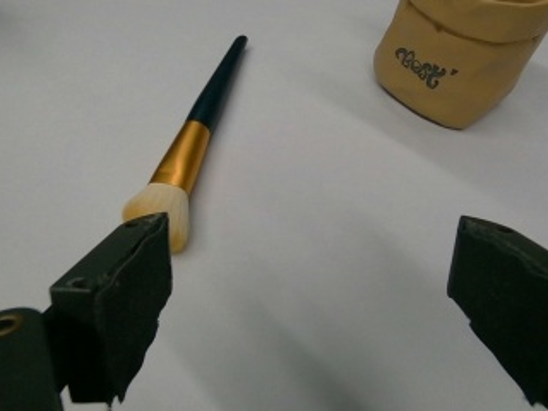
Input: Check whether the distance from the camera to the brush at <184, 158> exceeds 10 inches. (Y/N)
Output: N
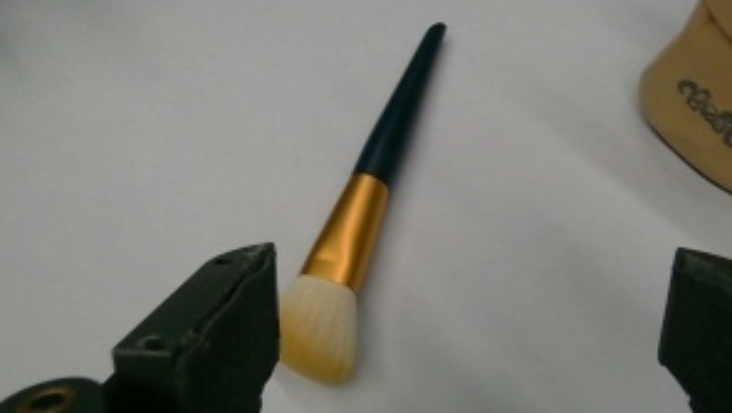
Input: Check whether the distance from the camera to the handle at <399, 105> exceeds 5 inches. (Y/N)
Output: Y
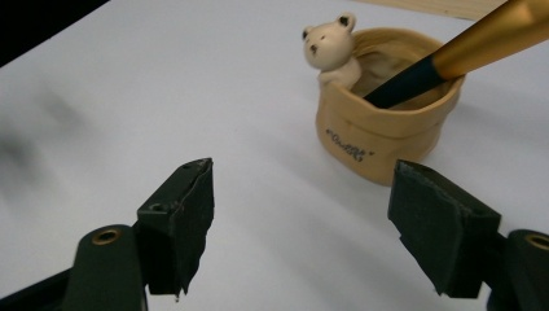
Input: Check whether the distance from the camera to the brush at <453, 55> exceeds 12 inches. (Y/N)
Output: N
